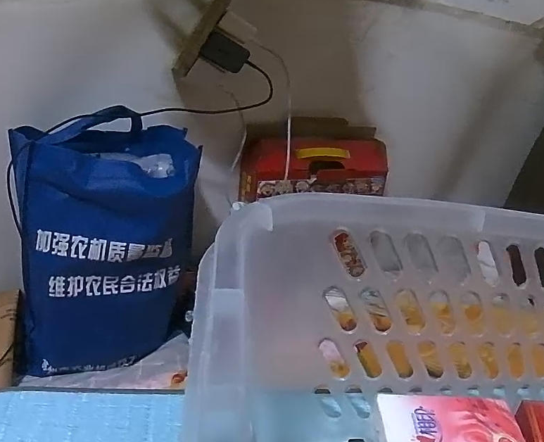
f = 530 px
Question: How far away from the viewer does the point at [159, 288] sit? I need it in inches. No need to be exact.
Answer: 28 in.

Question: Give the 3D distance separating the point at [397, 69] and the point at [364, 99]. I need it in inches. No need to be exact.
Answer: 3 in.

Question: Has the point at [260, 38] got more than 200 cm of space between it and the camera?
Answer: No.

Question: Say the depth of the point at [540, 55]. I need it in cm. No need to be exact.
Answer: 105 cm.

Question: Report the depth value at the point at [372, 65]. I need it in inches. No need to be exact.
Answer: 35 in.

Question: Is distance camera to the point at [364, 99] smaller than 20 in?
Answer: No.

